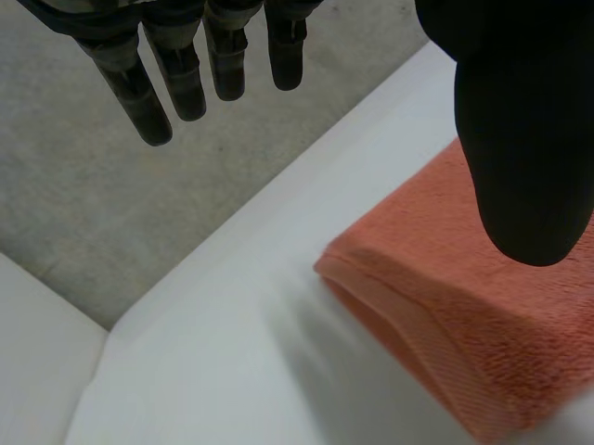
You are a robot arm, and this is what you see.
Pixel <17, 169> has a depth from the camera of 0.54 meters.
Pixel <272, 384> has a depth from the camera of 0.24 meters.
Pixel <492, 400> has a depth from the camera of 0.15 meters.
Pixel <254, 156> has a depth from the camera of 0.64 meters.
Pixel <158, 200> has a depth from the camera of 0.61 meters.
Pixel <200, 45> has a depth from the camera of 0.57 meters.
